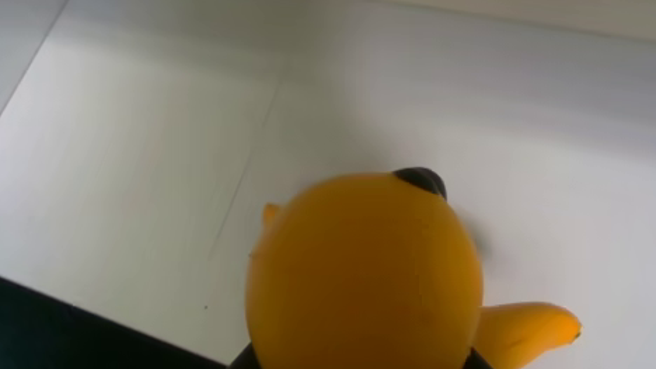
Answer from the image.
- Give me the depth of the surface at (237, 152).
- About 22.7 cm.
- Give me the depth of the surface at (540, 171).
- About 19.4 cm.
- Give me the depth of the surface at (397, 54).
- About 23.0 cm.
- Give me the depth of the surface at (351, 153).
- About 21.5 cm.
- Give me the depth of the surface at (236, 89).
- About 24.1 cm.
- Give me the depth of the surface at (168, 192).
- About 22.7 cm.
